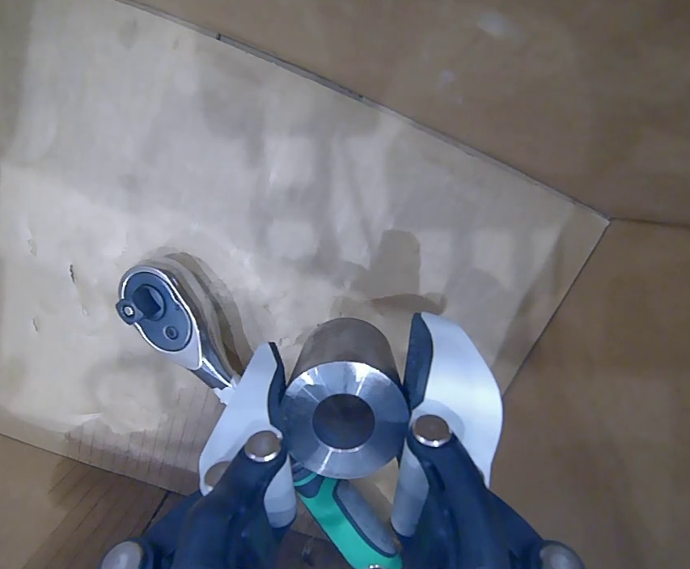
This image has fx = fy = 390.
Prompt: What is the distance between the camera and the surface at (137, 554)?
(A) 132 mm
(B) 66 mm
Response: B

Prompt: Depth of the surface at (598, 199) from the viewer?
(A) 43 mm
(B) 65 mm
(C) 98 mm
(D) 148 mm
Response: D

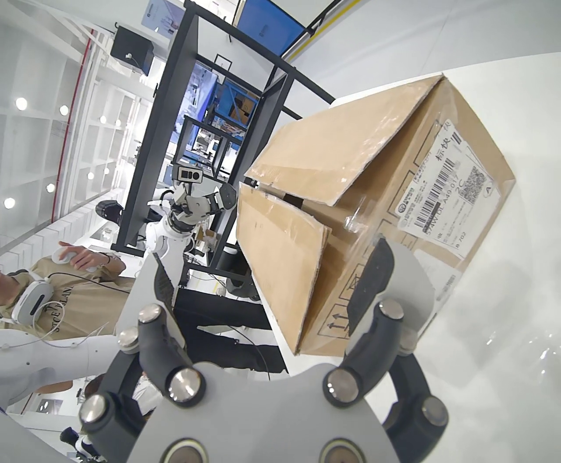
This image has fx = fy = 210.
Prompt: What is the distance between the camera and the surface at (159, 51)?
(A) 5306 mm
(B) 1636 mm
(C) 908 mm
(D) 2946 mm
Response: D

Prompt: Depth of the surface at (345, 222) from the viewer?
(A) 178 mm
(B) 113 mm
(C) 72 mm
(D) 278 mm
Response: A

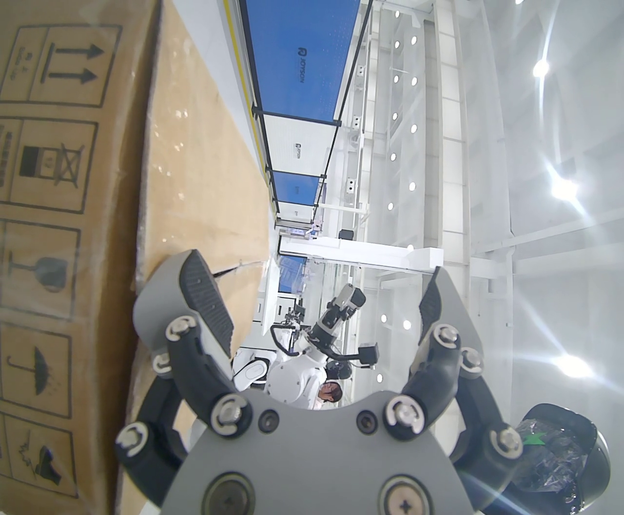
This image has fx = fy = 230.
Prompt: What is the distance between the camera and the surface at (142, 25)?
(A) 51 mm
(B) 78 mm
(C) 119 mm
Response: B

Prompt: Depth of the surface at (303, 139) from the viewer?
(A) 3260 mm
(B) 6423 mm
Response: A

